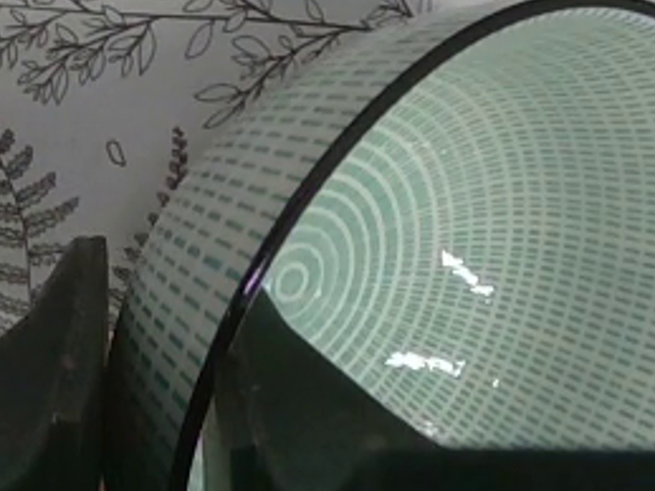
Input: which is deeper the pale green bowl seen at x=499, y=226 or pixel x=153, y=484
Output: The pale green bowl seen at x=499, y=226.
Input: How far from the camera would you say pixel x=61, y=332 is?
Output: About 10 centimeters.
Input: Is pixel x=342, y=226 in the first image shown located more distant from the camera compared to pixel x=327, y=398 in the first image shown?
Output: Yes.
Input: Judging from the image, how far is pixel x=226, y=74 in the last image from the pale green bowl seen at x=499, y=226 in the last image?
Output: About 5 centimeters.
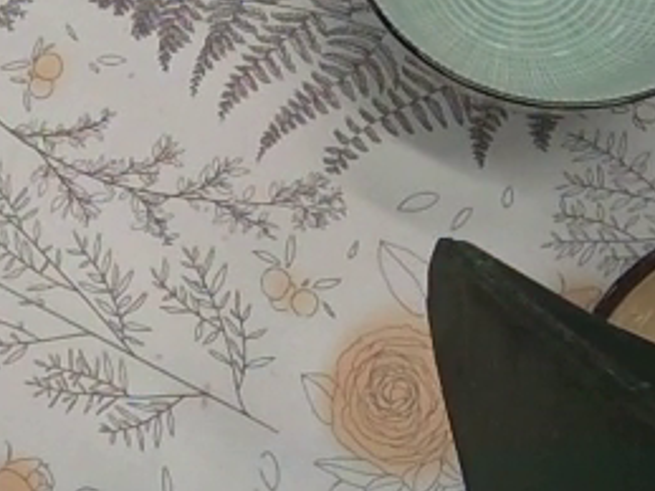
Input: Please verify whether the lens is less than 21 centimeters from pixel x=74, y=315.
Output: No.
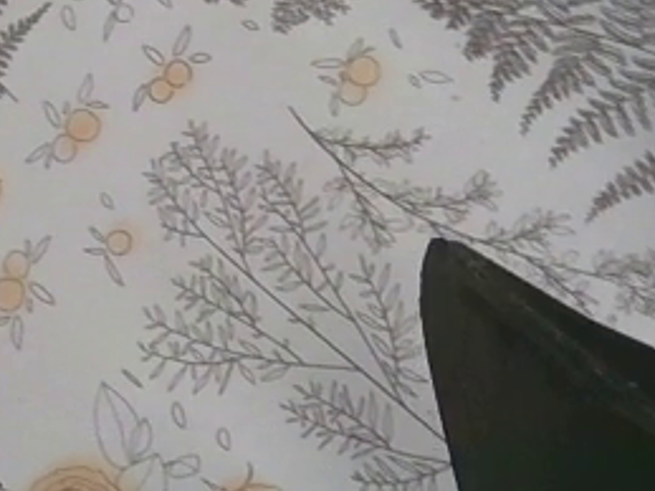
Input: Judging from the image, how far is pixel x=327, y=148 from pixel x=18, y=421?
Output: About 13 centimeters.
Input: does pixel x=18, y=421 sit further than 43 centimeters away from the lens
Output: No.
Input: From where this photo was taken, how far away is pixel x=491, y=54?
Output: About 30 centimeters.
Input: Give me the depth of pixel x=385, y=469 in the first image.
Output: About 4 centimeters.
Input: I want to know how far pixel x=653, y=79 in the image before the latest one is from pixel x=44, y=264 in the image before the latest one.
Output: About 18 centimeters.
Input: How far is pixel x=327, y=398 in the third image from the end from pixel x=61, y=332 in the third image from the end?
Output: About 3 centimeters.
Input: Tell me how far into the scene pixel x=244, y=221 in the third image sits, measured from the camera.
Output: About 31 centimeters.
